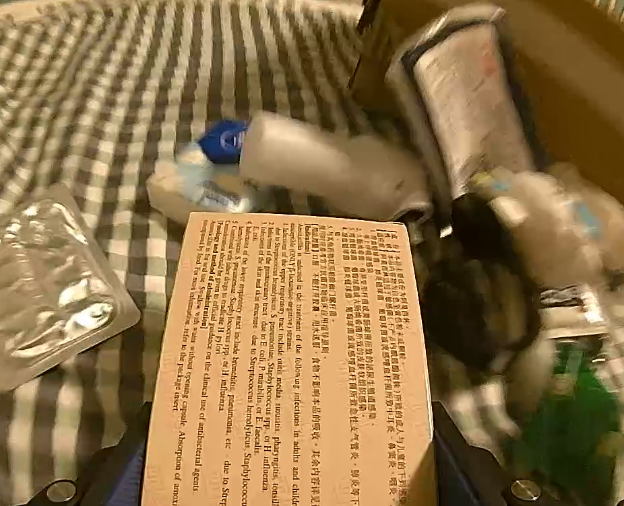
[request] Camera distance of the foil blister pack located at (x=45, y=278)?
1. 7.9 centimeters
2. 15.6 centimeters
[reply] 2. 15.6 centimeters
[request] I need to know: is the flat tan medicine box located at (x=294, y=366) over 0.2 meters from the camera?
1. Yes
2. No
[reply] 2. No
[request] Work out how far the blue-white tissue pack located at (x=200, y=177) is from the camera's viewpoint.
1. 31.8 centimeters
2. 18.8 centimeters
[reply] 2. 18.8 centimeters
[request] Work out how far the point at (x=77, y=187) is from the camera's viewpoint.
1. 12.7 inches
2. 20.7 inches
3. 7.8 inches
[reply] 3. 7.8 inches
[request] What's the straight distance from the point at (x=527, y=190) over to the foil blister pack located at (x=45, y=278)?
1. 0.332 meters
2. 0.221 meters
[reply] 2. 0.221 meters
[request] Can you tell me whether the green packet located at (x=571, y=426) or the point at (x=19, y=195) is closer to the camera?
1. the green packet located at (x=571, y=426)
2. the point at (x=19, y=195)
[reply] 1. the green packet located at (x=571, y=426)
